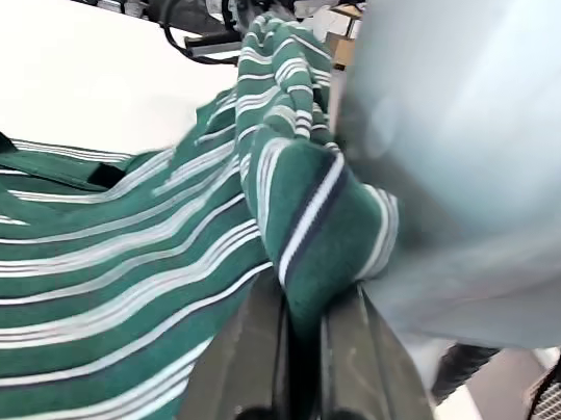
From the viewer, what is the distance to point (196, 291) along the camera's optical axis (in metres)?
0.128

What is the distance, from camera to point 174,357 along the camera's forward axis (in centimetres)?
11.8

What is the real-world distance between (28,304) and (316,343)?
0.151 metres

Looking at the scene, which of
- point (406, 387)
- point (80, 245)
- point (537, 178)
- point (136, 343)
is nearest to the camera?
point (406, 387)

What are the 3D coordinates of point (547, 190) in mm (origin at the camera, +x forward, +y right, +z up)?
(91, 80, 6)

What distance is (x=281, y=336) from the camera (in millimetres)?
60

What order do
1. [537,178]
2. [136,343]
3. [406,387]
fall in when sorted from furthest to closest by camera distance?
[136,343], [537,178], [406,387]

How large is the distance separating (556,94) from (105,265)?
19.5 centimetres

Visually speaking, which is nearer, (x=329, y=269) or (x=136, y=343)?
(x=329, y=269)

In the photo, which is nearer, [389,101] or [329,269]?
[329,269]

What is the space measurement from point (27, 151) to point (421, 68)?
0.272 metres

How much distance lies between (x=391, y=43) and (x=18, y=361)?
7.77 inches

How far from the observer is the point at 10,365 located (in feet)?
0.423

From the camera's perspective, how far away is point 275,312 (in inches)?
2.51

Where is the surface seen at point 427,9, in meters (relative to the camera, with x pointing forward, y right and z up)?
(0.113, 0.051, 0.069)

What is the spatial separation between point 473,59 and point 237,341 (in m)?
0.108

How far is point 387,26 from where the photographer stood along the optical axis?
12.7 cm

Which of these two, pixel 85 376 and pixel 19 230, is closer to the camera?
pixel 85 376

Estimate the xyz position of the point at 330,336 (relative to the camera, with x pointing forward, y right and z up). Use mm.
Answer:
(58, 10, -24)

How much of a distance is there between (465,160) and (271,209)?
74mm

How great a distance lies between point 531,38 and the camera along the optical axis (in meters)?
0.091

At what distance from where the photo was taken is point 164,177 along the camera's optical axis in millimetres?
238

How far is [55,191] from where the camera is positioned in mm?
223
